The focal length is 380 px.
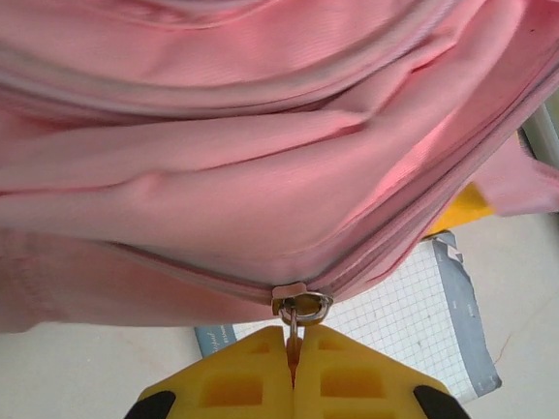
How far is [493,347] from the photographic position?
8.90 inches

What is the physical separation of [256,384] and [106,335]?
0.125 m

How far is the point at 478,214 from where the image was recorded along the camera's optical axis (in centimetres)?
21.4

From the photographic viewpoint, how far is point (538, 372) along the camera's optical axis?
234 millimetres

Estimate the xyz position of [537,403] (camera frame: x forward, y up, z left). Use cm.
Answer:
(23.3, -12.1, -16.1)

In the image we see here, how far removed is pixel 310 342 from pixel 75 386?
0.449ft

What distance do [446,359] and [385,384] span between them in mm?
167

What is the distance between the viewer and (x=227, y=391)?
0.074m

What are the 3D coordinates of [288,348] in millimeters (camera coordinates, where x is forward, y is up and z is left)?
(80, -29, -2)

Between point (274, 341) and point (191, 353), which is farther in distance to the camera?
point (191, 353)

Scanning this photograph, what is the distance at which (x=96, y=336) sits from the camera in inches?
6.70

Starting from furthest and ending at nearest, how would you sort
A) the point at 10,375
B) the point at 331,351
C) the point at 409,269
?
the point at 409,269 → the point at 10,375 → the point at 331,351

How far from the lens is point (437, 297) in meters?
0.204

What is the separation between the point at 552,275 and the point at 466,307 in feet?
0.272

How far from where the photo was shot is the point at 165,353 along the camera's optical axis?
0.177 meters

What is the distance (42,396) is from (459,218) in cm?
22.1

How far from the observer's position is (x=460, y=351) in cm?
20.8

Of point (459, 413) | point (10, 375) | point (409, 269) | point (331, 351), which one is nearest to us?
point (459, 413)

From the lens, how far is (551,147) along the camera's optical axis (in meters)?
0.220

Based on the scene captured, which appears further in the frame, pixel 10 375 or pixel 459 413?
pixel 10 375

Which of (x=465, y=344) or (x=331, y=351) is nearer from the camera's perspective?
(x=331, y=351)

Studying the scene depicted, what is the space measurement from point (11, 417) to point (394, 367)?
170 mm

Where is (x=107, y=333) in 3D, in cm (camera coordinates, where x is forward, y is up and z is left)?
(17.1, -5.5, 7.7)
